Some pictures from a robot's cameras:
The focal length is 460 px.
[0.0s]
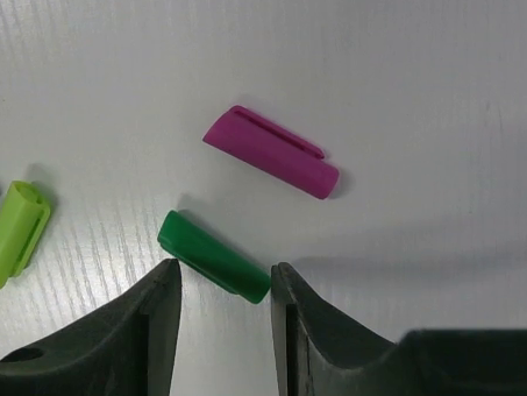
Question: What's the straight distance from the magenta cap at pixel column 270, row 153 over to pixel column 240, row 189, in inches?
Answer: 0.7 inches

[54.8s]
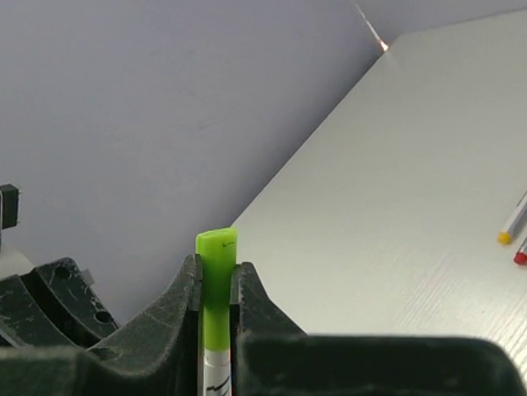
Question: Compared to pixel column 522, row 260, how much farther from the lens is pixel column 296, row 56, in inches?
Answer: 18.7 inches

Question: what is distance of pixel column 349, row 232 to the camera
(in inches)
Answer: 23.1 inches

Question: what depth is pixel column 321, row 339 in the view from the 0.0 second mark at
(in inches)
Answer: 3.2 inches

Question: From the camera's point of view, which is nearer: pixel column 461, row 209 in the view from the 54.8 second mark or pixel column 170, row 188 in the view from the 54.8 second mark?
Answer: Pixel column 461, row 209 in the view from the 54.8 second mark

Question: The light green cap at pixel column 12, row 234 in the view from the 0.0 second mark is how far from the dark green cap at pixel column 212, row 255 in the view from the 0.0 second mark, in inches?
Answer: 2.7 inches

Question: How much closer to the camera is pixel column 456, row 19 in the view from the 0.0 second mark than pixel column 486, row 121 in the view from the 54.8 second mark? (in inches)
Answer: 17.0 inches

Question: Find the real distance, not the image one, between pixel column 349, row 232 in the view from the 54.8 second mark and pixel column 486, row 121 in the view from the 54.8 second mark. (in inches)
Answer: 8.3 inches

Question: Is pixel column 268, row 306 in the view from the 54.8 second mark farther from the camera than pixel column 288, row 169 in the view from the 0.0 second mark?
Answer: No

